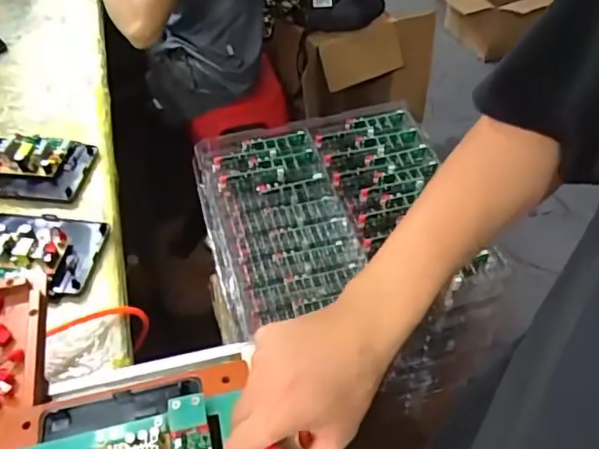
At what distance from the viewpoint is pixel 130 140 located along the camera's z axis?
4.460 ft

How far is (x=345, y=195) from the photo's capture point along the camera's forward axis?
36.17 inches

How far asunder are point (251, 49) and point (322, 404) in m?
1.19

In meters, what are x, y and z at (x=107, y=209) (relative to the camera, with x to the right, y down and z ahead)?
(-0.282, -0.021, 0.854)

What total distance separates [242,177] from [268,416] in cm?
54.5

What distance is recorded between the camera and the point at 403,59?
157.2 centimetres

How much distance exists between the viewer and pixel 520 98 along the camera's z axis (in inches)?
15.48

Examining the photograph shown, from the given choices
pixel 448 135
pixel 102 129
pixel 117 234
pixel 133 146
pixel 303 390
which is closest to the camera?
pixel 303 390

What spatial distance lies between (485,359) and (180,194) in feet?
2.89

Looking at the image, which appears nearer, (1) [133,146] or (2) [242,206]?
(2) [242,206]

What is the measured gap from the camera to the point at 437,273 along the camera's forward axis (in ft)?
1.34

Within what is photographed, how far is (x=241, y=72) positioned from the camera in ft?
4.69

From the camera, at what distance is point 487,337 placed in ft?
2.84

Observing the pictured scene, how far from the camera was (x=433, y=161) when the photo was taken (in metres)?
0.90

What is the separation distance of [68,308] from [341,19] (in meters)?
1.07

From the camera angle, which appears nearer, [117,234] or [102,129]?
[117,234]

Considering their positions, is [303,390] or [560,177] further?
[560,177]

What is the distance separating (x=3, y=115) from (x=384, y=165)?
2.202 ft

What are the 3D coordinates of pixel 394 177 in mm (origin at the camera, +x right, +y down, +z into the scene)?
(145, -71, 876)

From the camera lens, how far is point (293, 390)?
0.39 meters

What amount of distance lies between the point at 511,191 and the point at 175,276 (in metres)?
1.11

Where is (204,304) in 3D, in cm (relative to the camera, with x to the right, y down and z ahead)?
(-22.5, 19.1, 137.1)

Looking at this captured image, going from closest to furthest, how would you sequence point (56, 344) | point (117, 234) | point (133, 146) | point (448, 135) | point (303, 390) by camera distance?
point (303, 390) < point (56, 344) < point (117, 234) < point (133, 146) < point (448, 135)
